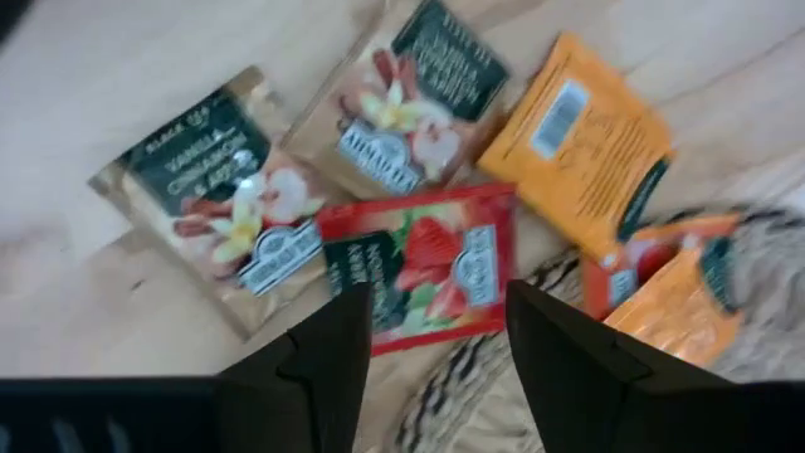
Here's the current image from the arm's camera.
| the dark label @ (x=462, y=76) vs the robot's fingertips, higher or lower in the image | higher |
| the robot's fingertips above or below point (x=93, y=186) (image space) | below |
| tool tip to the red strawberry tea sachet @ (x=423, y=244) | 0.050 meters |
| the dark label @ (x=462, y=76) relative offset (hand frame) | right by 0.011 meters, up by 0.058 meters and forward by 0.066 meters |
